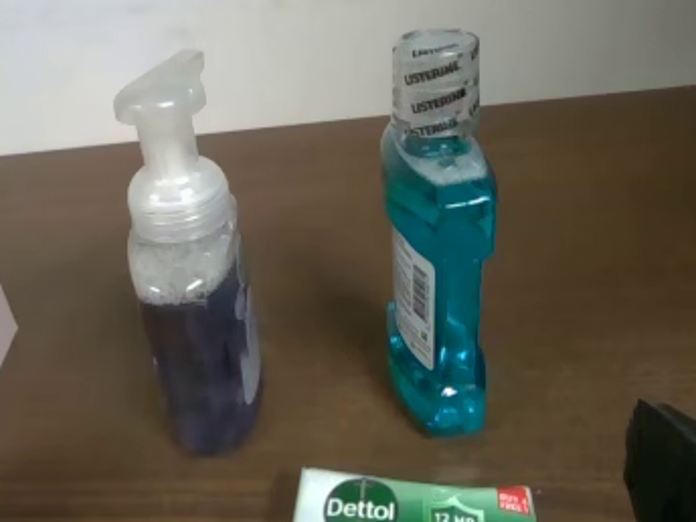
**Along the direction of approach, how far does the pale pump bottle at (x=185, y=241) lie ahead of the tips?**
To be level with the pale pump bottle at (x=185, y=241), the gripper must still advance 15.3 centimetres.

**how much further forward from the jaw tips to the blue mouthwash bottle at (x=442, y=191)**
Ignoring sideways offset, the blue mouthwash bottle at (x=442, y=191) is ahead of the fingertips along the approach axis by 14.3 centimetres.

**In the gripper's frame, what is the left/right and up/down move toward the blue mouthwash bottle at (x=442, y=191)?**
To center the blue mouthwash bottle at (x=442, y=191) on the tool axis, the gripper moves 6.3 centimetres right and 2.0 centimetres down.

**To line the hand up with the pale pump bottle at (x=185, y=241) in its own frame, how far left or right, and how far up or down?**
The alignment correction needed for the pale pump bottle at (x=185, y=241) in the end effector's frame is 3.1 centimetres left and 4.6 centimetres down.

